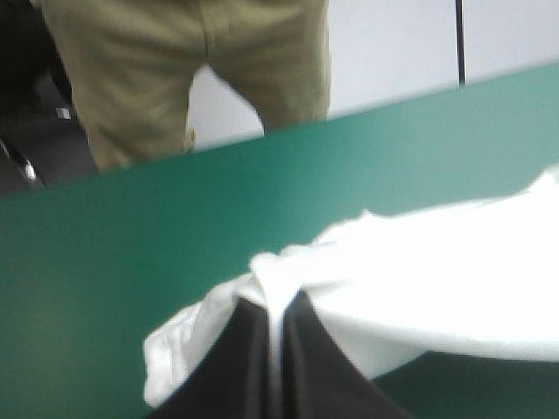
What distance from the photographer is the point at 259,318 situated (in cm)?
10.0

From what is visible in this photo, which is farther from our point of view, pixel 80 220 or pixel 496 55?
pixel 496 55

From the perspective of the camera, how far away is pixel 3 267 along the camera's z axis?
0.408 metres

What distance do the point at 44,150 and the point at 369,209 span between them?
138.0 centimetres

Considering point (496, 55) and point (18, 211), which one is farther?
point (496, 55)

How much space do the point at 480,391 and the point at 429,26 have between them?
1.272 metres

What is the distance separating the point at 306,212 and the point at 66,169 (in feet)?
4.158

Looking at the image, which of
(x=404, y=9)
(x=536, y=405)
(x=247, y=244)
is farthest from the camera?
(x=404, y=9)

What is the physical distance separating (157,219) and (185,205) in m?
0.026

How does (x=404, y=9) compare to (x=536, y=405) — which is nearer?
(x=536, y=405)

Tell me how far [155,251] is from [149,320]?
0.059 m

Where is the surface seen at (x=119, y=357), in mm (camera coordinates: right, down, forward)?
(-113, 104, 352)

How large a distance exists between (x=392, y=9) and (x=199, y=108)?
60.0 cm

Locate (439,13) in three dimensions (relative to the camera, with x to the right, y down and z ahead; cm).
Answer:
(44.2, -54.3, 137.0)

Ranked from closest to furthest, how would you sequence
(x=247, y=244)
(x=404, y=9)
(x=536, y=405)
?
(x=536, y=405) < (x=247, y=244) < (x=404, y=9)

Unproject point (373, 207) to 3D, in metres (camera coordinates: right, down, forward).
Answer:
(0.077, -0.002, 0.404)

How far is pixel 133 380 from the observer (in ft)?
1.121

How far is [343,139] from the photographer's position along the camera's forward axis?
449 millimetres

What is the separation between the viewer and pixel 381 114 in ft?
1.517

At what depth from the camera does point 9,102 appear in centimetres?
119.2

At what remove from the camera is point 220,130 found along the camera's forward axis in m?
1.350

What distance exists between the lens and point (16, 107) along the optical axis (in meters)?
1.209

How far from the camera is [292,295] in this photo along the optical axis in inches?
4.45
